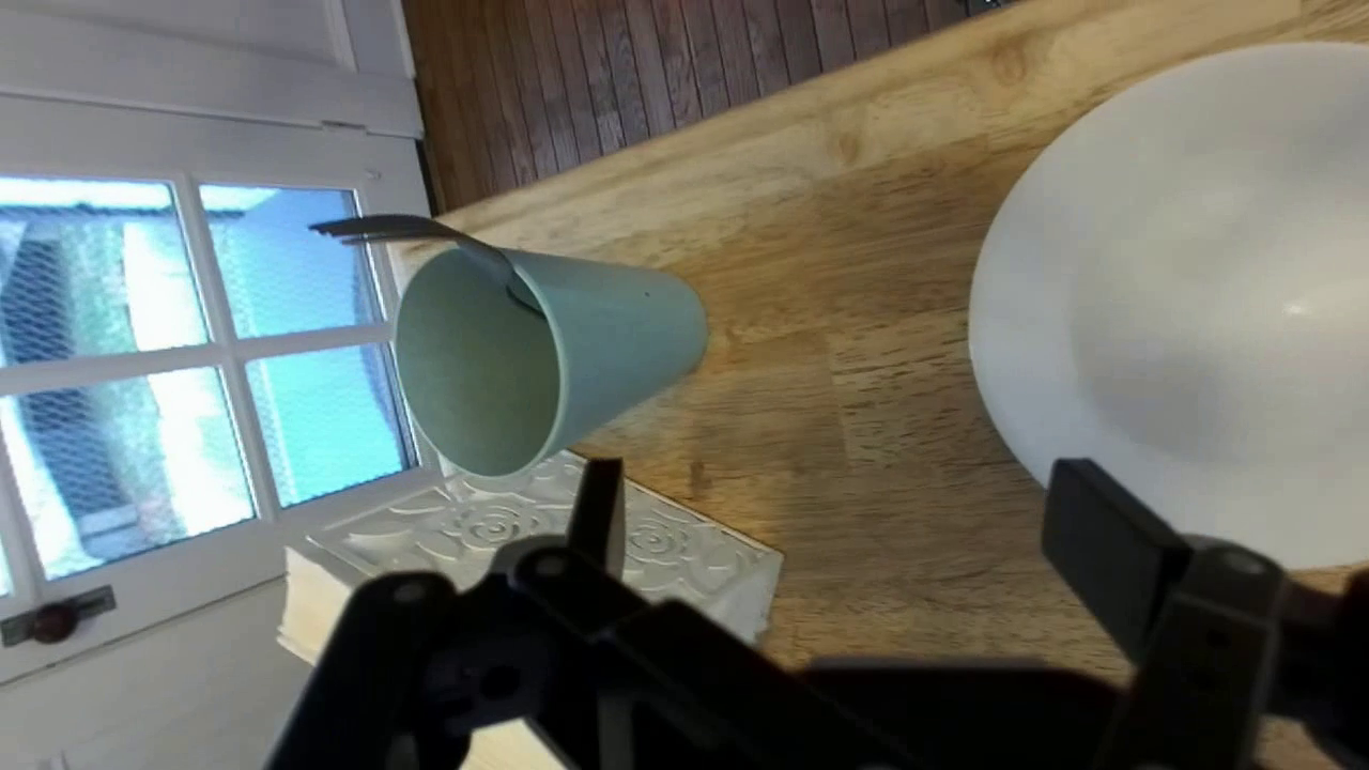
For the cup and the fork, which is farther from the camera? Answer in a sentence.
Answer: Given the cup and the fork, the farther one from the lens is the cup.
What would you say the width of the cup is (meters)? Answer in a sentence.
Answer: The estimated width of the cup is 0.074 m.
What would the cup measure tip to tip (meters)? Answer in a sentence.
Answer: At full length, the cup measures close to 0.137 m.
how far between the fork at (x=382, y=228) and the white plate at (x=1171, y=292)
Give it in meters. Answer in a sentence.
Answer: Going straight from the fork at (x=382, y=228) to the white plate at (x=1171, y=292) covers 0.274 m.
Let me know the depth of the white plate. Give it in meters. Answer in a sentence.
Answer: The range from the camera to the white plate is 0.280 m.
